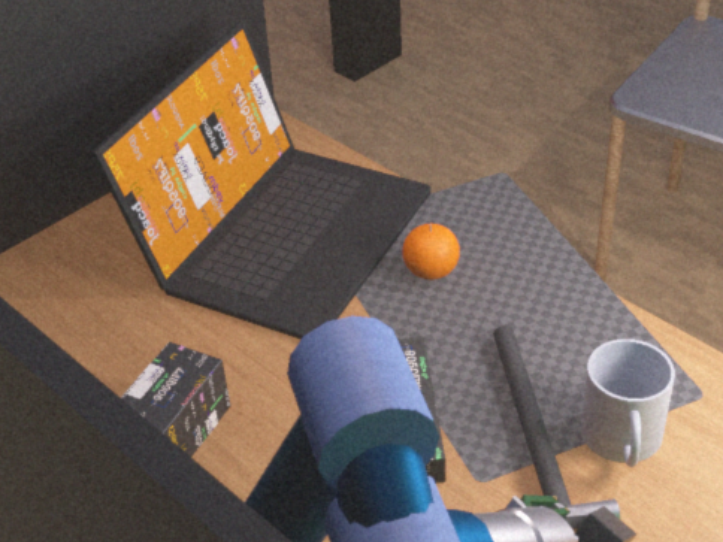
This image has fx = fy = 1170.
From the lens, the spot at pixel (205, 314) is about 4.8 ft away.
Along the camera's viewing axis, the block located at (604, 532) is 3.3 ft out.
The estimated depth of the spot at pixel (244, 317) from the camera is 4.7 ft.
